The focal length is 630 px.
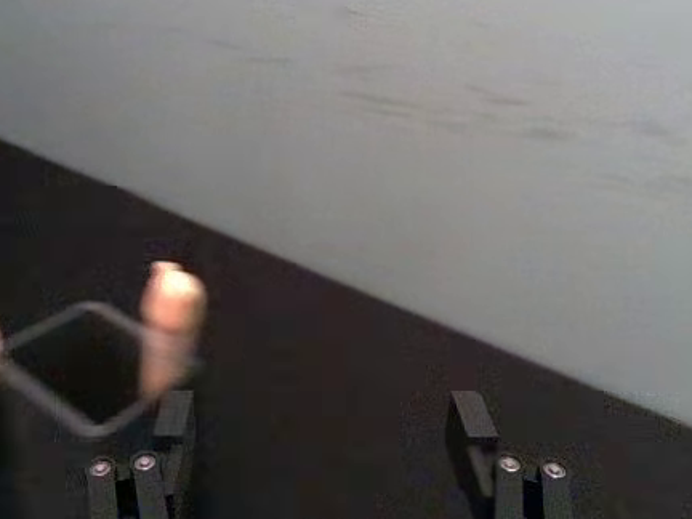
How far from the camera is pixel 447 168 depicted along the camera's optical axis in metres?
0.462

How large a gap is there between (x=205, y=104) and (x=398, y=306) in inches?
9.73

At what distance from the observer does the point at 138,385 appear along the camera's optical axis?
25.9 cm

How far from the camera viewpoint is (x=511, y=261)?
1.530ft

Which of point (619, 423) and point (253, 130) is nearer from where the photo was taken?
point (619, 423)

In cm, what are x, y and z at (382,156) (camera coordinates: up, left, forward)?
(8.0, -2.7, 48.6)

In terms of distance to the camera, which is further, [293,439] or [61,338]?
[293,439]

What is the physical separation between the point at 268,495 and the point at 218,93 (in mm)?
343

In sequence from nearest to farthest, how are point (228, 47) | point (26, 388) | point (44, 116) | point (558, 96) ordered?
point (26, 388)
point (558, 96)
point (228, 47)
point (44, 116)

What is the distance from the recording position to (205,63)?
53.6 centimetres

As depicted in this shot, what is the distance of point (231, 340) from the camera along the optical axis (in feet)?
1.486

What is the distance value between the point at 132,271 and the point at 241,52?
0.670 ft

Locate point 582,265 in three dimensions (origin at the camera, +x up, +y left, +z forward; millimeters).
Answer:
(-3, -158, 440)

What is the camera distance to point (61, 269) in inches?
19.68

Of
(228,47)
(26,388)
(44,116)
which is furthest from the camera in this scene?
(44,116)

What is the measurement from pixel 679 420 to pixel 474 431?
36.2 cm

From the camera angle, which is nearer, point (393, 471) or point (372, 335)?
point (393, 471)

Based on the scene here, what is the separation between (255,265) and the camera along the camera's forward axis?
54.1 centimetres

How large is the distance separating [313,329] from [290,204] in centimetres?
12.7

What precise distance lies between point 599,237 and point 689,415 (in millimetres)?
134

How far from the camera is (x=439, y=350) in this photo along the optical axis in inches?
18.51

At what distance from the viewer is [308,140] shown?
513mm

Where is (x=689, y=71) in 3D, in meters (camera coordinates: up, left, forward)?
(0.107, -0.194, 0.364)
